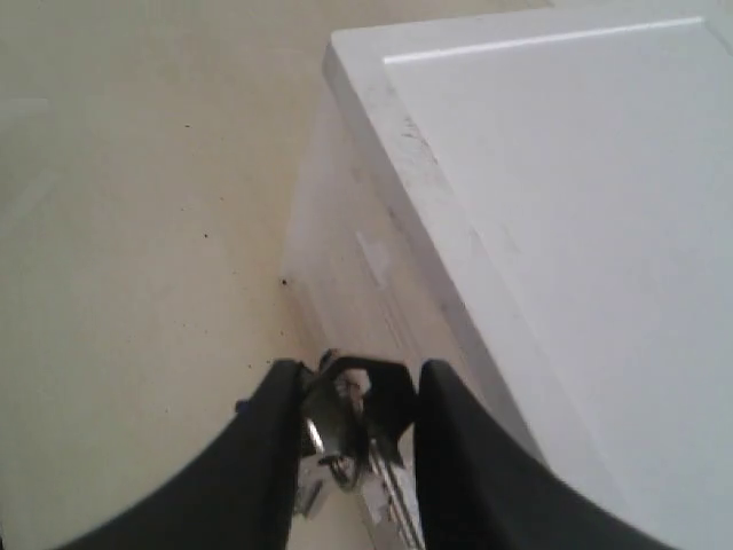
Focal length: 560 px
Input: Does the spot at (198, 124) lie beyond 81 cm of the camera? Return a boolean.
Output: False
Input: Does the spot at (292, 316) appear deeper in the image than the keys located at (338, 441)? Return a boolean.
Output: True
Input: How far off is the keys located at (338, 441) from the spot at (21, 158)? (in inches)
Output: Approximately 17.2 in.
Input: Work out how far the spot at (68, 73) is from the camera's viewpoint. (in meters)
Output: Approximately 0.503 m.
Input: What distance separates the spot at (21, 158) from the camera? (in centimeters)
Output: Approximately 44.8 cm.
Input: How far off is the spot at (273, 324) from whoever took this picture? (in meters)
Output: Approximately 0.425 m.
